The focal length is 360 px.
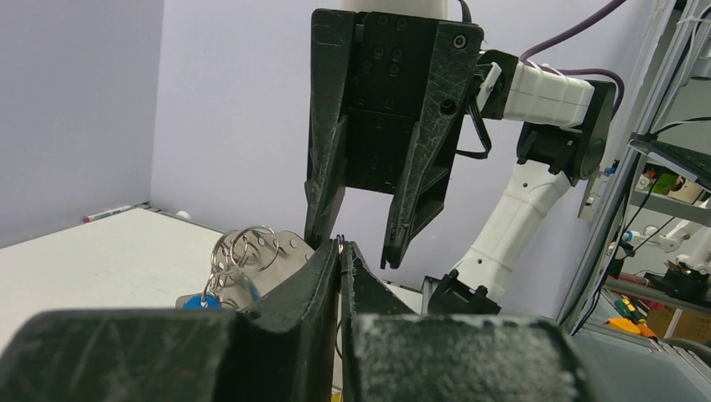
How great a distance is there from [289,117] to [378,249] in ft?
1.192

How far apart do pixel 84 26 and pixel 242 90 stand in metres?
0.303

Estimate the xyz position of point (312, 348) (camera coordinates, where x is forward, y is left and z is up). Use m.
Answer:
(0.070, 0.008, -0.028)

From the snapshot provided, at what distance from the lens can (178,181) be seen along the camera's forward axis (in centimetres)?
92.4

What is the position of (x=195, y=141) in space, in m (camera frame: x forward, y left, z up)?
(0.886, 0.387, 0.156)

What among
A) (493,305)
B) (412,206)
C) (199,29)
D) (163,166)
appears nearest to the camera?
(412,206)

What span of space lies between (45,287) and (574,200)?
3.091 feet

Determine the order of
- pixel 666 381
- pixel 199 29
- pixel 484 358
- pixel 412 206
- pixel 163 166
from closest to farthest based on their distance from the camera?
pixel 484 358, pixel 412 206, pixel 666 381, pixel 199 29, pixel 163 166

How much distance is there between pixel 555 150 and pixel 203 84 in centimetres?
75.5

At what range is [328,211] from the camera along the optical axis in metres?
0.168

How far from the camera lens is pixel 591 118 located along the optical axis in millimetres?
432

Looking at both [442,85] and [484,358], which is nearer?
[484,358]

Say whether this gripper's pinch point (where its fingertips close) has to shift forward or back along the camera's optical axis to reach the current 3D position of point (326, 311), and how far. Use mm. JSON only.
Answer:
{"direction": "back", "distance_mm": 54}

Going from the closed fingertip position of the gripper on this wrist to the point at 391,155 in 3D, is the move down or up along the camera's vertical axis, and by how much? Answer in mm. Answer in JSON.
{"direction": "up", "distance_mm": 45}

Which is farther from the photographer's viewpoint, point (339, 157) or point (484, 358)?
point (339, 157)

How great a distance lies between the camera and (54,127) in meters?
0.662

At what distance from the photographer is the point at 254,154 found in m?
0.858

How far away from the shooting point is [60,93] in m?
0.657

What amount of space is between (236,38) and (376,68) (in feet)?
2.435

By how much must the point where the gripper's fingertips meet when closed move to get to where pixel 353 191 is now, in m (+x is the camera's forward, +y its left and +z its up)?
(0.676, -0.005, 0.049)

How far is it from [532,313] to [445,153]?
2.452ft

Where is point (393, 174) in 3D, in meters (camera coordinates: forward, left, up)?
(0.211, -0.023, 0.018)

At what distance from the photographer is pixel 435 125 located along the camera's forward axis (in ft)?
0.574

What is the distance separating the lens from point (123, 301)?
21.26 inches

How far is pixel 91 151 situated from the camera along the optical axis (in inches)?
29.62

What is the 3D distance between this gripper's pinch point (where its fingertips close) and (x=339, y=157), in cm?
5.0

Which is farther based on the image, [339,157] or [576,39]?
[576,39]
